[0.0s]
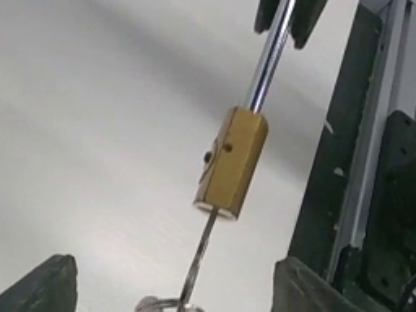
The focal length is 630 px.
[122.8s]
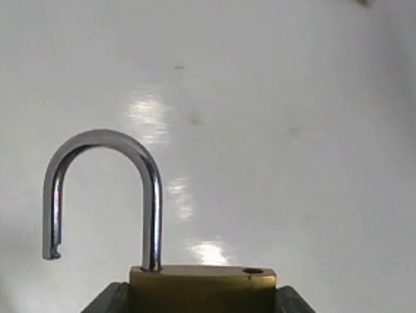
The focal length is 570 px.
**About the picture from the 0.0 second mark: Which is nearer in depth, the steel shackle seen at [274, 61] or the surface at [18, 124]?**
steel shackle seen at [274, 61]

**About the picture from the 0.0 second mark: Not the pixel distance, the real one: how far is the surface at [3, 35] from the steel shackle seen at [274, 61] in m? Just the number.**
0.253

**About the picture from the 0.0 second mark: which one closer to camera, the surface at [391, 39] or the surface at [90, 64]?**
surface at [90, 64]

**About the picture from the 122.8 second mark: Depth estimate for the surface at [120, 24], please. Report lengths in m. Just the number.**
0.246

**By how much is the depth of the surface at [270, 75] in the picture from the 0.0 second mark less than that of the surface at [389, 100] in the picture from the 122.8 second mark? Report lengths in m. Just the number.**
0.167

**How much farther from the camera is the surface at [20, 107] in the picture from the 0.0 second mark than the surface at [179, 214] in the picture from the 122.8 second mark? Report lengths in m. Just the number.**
0.100

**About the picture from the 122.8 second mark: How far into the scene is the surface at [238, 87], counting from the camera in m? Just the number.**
0.280

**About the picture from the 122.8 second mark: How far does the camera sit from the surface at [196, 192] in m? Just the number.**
0.263

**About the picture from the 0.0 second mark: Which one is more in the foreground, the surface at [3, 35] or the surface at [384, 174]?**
surface at [3, 35]

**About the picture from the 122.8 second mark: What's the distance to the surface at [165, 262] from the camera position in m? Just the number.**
0.253

